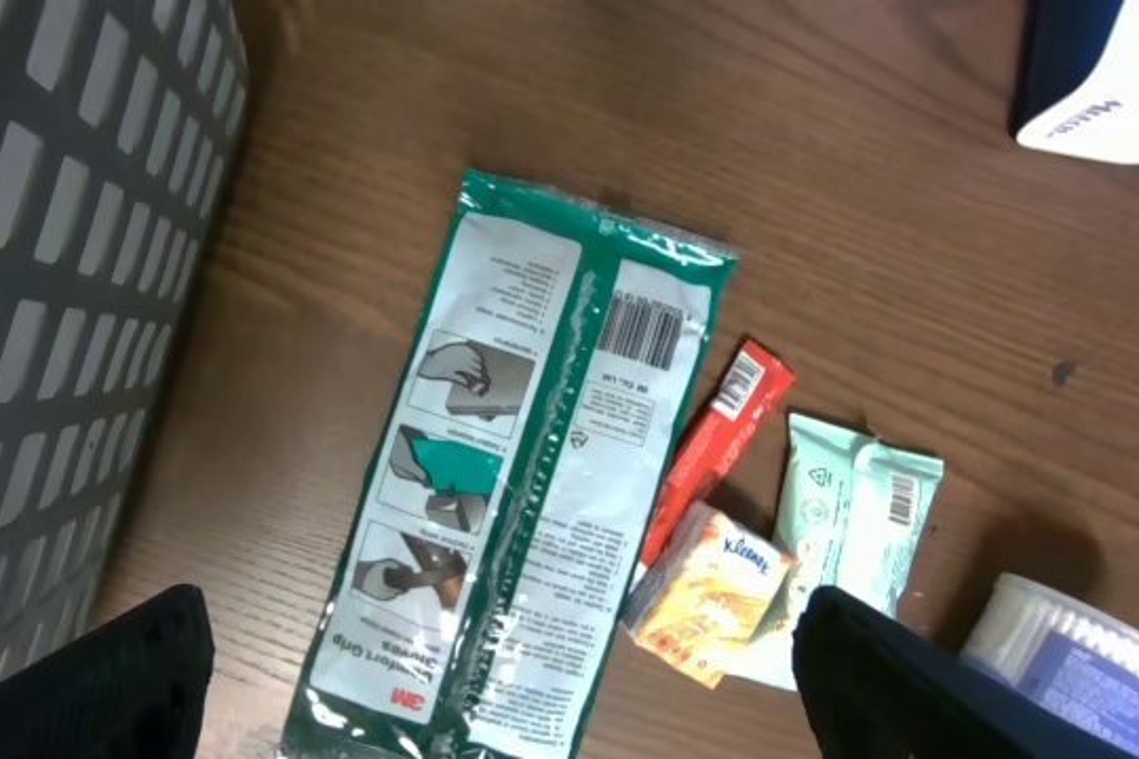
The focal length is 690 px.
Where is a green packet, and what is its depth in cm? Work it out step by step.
Position in the image: (568, 317)
Edge pixels: (374, 459), (639, 545)
Span in the image = √((639 − 374)² + (545 − 459)²) = 279 px
Real span ≈ 13.1 cm
Distance from the camera = focal length × real span ÷ span in the image = 690 × 13.1 ÷ 279 = 32.4 cm
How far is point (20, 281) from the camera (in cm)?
15.8
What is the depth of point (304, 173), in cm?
33.5
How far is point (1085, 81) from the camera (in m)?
0.318
